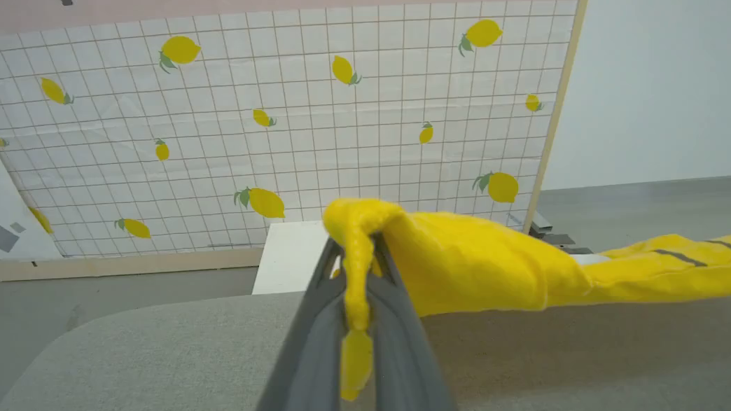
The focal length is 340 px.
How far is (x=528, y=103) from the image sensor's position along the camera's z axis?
2.503 ft

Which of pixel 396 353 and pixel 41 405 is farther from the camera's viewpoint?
pixel 41 405

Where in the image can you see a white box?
(290, 255)

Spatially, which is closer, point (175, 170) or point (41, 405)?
point (41, 405)

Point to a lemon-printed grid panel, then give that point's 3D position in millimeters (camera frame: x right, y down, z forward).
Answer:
(318, 110), at (-99, -201, 719)

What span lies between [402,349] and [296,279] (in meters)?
0.649

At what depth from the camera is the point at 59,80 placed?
2.047 ft

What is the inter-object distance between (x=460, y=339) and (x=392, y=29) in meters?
0.578

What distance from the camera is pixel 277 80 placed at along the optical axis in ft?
2.217

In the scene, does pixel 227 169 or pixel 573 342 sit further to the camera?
pixel 227 169

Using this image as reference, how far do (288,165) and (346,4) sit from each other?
345 mm

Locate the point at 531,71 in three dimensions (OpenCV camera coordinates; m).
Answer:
(0.345, -0.280, 0.728)

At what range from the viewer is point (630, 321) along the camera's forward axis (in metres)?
0.315

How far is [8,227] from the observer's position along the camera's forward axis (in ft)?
2.539

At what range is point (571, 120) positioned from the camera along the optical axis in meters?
0.976

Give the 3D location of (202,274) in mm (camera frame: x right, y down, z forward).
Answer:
(-445, 188, 897)

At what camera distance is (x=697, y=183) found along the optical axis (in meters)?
1.140

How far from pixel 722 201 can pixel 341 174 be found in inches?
51.18

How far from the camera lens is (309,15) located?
2.052ft
